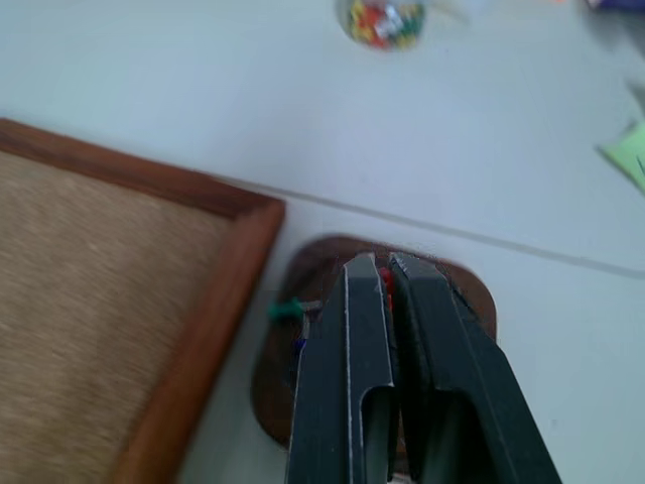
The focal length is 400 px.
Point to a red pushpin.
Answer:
(386,276)

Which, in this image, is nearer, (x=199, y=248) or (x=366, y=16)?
(x=199, y=248)

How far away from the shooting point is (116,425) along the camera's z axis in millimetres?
131

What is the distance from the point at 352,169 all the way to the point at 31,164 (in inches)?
6.26

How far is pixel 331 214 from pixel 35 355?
0.136 meters

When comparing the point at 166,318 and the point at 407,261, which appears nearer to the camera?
the point at 407,261

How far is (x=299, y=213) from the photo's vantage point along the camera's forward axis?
19.7cm

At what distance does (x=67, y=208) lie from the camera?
6.94 inches

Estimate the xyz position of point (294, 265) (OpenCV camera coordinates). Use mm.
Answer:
(-9, 10, 170)

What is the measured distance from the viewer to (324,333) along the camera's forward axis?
0.217 feet

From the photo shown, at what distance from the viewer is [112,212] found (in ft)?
0.582

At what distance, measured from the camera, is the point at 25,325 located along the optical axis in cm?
14.8

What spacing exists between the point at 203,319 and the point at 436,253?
116 millimetres

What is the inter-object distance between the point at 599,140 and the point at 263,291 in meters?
0.247

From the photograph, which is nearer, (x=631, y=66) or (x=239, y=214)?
(x=239, y=214)

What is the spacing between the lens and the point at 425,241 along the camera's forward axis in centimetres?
20.1

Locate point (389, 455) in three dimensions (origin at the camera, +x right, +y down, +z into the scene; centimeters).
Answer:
(1.2, 3.4, 6.3)

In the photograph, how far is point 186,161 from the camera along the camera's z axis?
0.672 feet

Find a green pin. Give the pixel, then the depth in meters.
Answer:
[287,312], 0.159 meters
